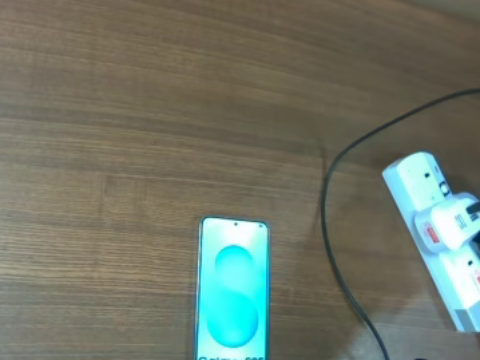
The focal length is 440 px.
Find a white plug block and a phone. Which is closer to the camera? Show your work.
White plug block: pixel (459, 272), depth ≈ 47.1 cm
Phone: pixel (233, 272), depth ≈ 41.2 cm
Comparison: 41.2 < 47.1
Closer: phone
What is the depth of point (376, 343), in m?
0.454
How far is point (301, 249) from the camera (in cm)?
44.7
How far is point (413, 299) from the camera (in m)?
0.478
